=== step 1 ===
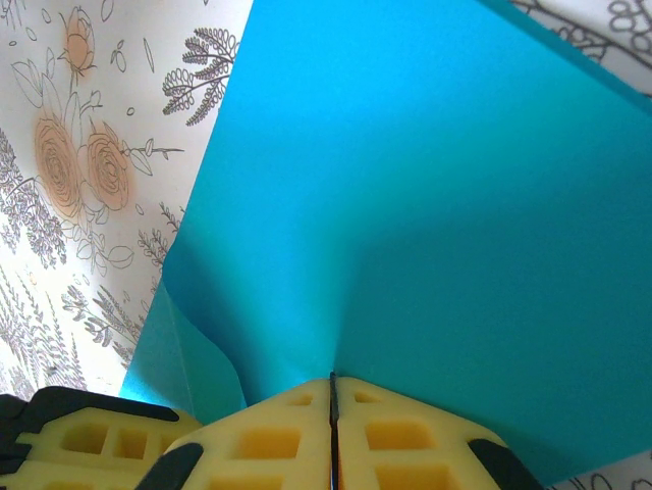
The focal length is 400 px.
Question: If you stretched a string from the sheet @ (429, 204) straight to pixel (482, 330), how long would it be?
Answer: 2.3 centimetres

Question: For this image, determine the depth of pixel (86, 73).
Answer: 12.5 centimetres

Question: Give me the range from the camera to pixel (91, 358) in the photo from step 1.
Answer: 19.1 centimetres

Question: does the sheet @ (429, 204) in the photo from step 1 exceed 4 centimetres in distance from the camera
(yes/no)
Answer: yes

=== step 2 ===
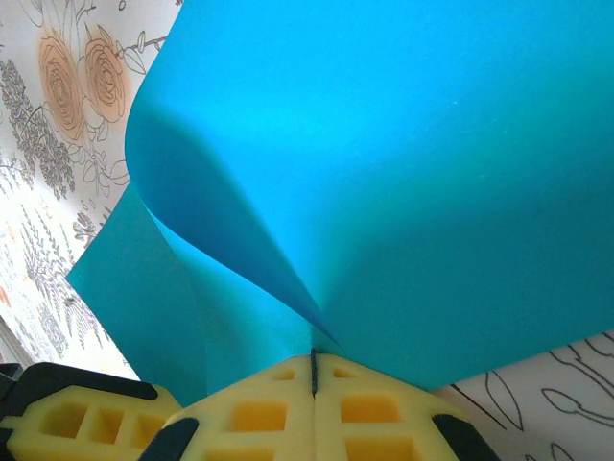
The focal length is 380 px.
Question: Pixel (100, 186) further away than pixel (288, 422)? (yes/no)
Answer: yes

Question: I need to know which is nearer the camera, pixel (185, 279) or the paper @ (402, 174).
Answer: the paper @ (402, 174)

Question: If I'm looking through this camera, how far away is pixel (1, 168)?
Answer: 25.4 centimetres

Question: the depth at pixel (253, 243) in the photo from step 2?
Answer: 9.5 centimetres

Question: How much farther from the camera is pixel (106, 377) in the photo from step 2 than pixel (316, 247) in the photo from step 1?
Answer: 3.6 centimetres

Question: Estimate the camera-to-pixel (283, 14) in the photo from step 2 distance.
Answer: 6.8 centimetres

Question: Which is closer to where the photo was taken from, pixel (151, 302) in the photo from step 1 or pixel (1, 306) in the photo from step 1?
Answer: pixel (151, 302) in the photo from step 1

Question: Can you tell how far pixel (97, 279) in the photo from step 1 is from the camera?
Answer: 16.2 centimetres

